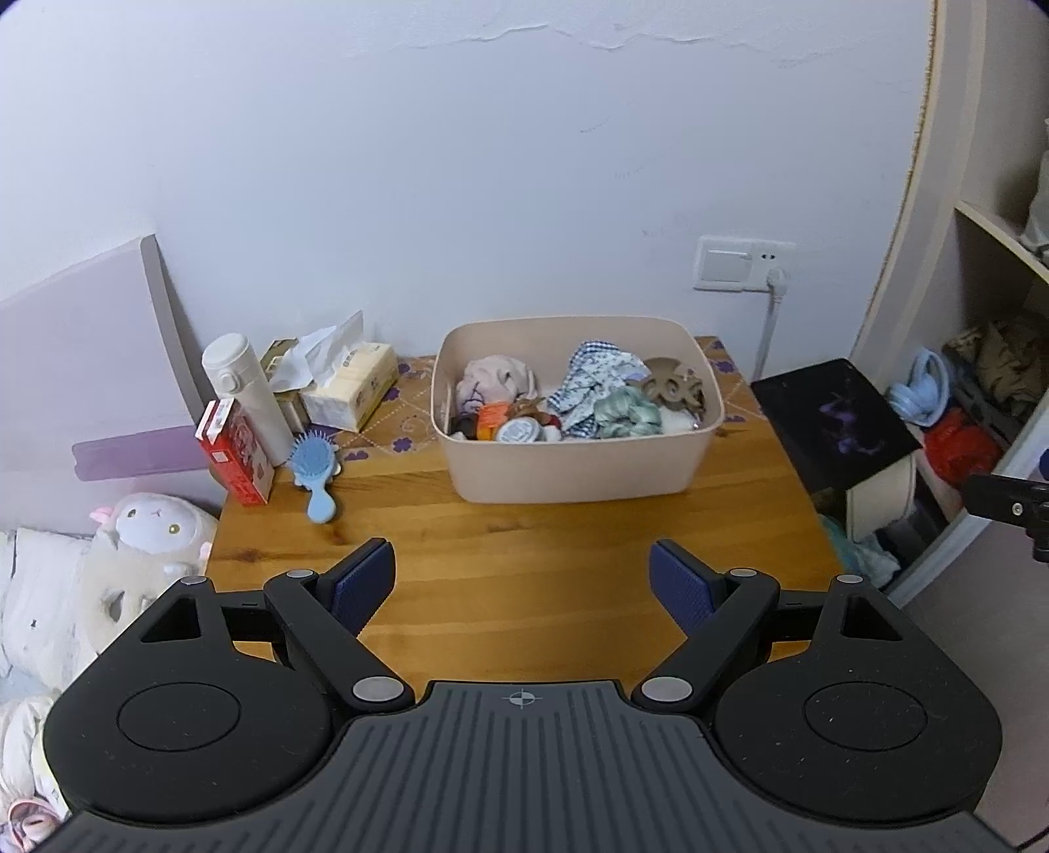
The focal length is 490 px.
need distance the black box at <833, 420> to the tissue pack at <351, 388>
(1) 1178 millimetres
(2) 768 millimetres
(2)
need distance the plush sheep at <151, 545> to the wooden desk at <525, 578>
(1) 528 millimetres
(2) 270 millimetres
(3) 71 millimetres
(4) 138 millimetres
(1)
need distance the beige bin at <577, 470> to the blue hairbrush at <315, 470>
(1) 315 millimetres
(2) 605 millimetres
(1)
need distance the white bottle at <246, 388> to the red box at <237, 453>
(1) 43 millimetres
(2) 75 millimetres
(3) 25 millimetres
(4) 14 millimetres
(2)
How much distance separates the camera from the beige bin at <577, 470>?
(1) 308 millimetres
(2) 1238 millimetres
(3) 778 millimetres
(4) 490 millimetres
(4)
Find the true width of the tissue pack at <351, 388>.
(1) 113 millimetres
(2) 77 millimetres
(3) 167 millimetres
(2)
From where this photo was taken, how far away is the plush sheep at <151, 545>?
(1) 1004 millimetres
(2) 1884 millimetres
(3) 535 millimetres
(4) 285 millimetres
(3)
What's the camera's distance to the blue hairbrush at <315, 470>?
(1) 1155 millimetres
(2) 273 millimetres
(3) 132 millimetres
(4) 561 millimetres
(4)
